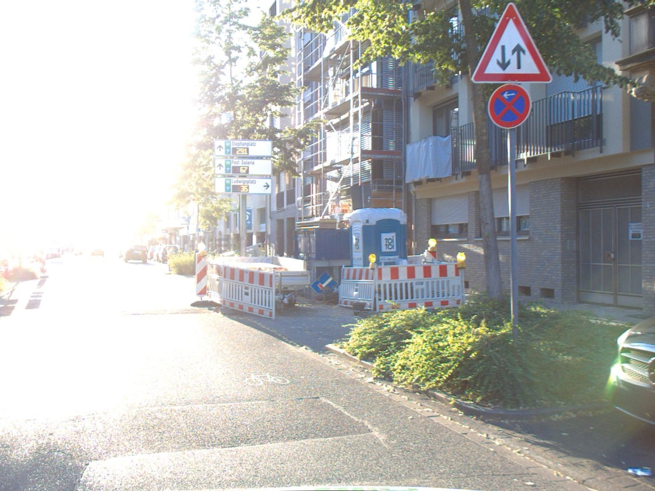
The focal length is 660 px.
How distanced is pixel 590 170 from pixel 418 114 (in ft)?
26.8

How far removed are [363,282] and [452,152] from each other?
243 inches

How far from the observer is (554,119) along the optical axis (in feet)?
53.1

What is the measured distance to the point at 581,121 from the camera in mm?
14414

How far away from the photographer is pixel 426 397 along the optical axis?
6.79m

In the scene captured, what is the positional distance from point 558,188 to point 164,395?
1176 centimetres

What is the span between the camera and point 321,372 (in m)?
8.12

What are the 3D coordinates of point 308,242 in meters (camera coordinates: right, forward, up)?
(-0.55, 18.97, 0.10)

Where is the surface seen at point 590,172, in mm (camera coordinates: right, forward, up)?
(5861, 14684, 1548)

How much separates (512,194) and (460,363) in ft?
39.5

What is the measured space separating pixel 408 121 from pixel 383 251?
27.6 ft

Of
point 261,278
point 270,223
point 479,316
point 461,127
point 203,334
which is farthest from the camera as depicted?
point 270,223

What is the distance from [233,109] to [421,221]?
729 cm

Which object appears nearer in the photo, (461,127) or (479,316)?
(479,316)

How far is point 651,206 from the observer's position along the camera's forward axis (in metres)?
13.1

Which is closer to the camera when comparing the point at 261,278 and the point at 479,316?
the point at 479,316

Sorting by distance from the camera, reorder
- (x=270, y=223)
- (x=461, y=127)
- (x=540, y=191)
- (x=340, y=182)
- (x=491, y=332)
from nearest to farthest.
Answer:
(x=491, y=332), (x=540, y=191), (x=461, y=127), (x=340, y=182), (x=270, y=223)

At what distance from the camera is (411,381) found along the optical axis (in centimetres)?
721

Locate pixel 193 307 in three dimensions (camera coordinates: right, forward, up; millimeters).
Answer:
(-3320, 16332, -1464)

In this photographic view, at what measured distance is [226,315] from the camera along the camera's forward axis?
14556 mm

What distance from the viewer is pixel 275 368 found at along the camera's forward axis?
333 inches

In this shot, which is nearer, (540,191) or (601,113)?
(601,113)

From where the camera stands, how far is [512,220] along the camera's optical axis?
1787 centimetres
